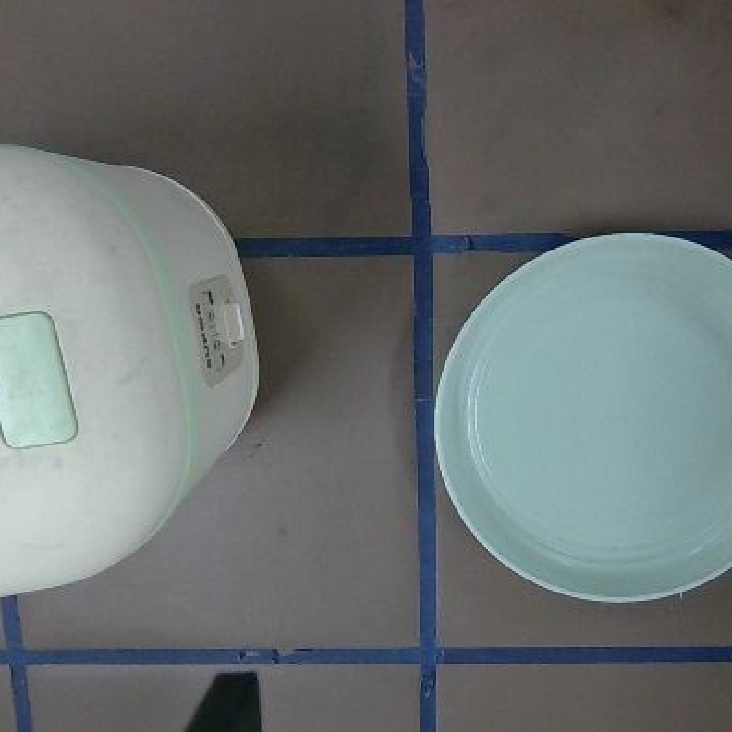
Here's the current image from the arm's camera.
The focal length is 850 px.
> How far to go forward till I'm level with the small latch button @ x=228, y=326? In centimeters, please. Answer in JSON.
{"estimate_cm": 23.3}
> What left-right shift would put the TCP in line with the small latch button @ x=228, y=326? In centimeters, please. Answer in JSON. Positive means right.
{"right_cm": -11.5}
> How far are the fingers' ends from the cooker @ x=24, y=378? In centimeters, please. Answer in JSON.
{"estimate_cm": 20.9}
